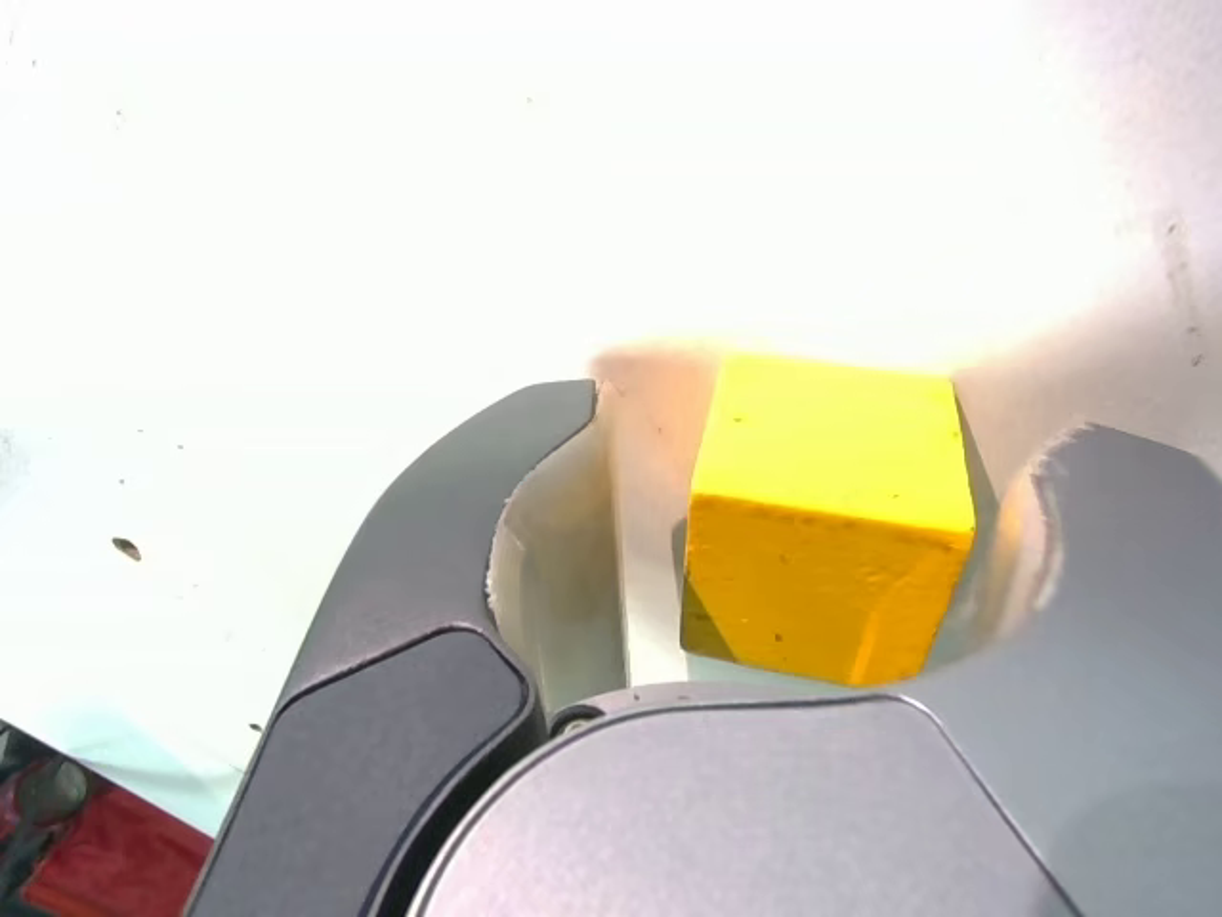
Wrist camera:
Q1. For a 2 centimetres opening, is the yellow cube at pixel (825, 512) narrow enough?
A1. No.

Q2. Tell me the distance between the camera and the red cube at pixel (86, 858). [cm] Roughly is fine. Write numbers in words.
A2. One hundred thirty centimetres.

Q3. I'd like to know the distance between the yellow cube at pixel (825, 512) and the red cube at pixel (86, 858). [cm] Roughly is fine. Write numbers in words.
A3. One hundred sixty-seven centimetres.

